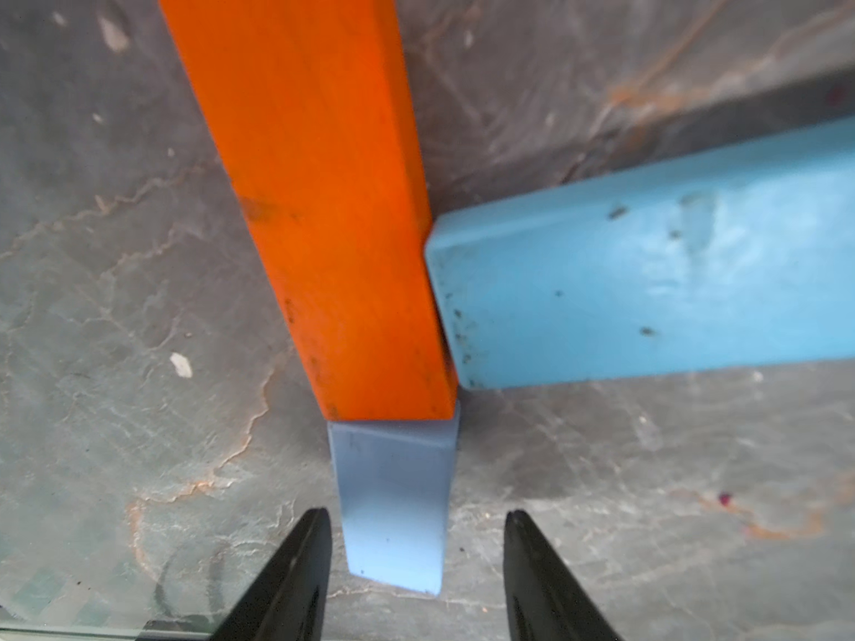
### For a straight-on approach to the long orange block at pixel x=326, y=201, what lateral and vertical repositioning does the gripper need first? A rough figure will do. Say it as you would aloud.
Left: thirteen millimetres and up: seventy-eight millimetres

### Please estimate the fingertips' distance from the brighter blue block at pixel x=683, y=282. A rough figure will do. Say it as you would aloud.
Eighty millimetres

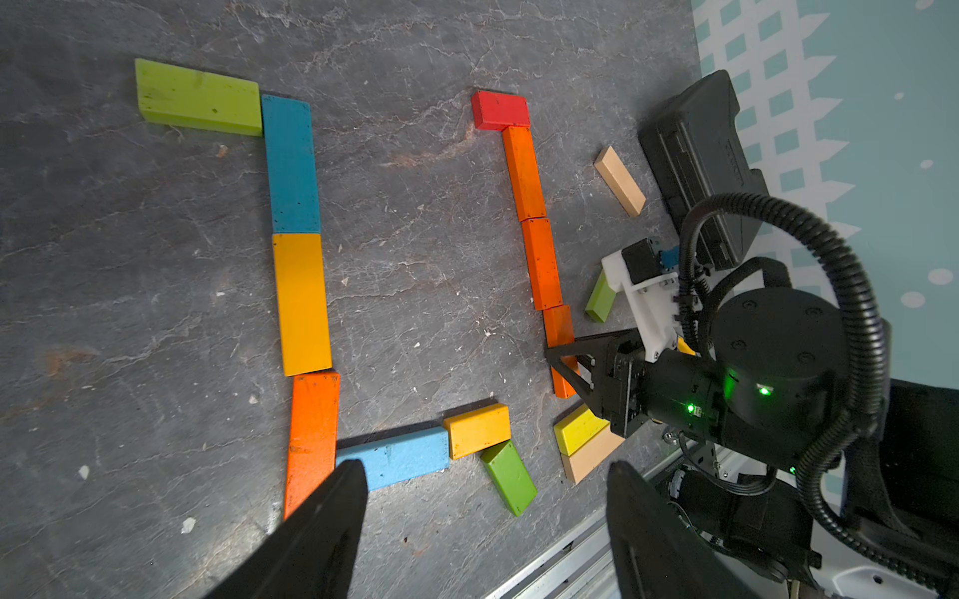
### For a straight-on approach to the red block at pixel x=500, y=109, what lateral and vertical repositioning does the gripper need first? A rough figure will do. Say it as you would aloud.
Right: seventeen millimetres and up: eighty-nine millimetres

